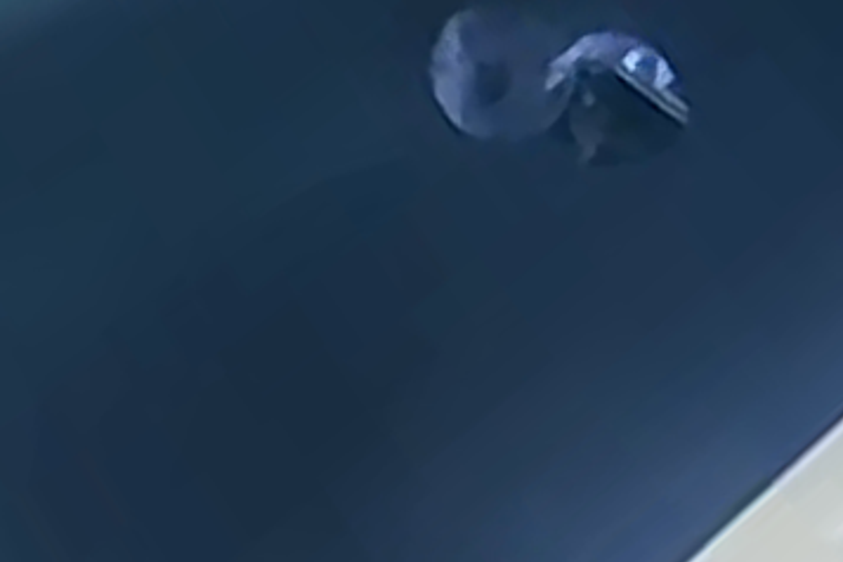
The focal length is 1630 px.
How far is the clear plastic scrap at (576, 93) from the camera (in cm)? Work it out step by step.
Edges: (429, 62), (690, 114)
Real size ≈ 4.6 cm
Size in the image = √((690 - 429)² + (114 - 62)²) = 266 px
Depth = focal length · real size / size in the image = 1630 · 4.6 / 266 = 28.2 cm
